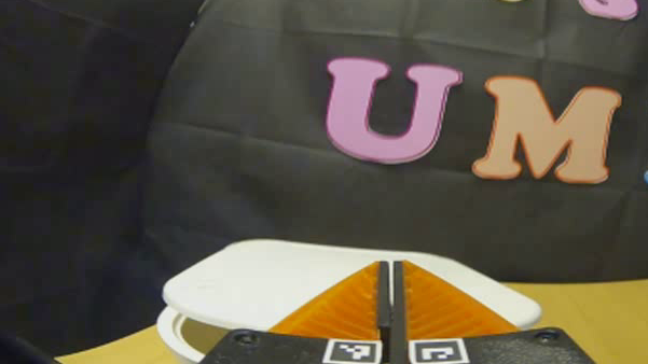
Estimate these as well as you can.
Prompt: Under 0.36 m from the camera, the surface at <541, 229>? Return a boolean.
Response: False

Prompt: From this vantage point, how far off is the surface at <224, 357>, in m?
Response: 0.082 m

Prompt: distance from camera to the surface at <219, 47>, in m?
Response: 0.903 m

